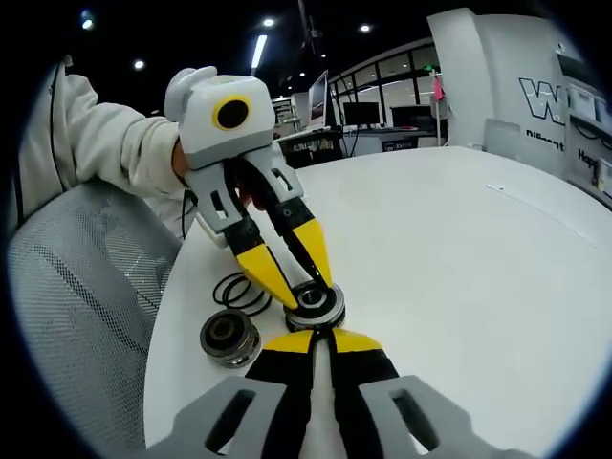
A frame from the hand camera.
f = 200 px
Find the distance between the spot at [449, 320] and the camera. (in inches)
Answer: 4 in
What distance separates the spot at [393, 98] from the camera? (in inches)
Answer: 123 in
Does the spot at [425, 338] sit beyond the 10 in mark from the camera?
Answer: nope
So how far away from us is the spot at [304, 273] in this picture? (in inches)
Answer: 7 in
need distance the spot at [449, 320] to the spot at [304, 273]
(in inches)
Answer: 5 in
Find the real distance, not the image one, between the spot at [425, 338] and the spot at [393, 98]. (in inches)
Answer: 172 in
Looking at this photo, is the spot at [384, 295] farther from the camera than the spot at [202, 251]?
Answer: nope
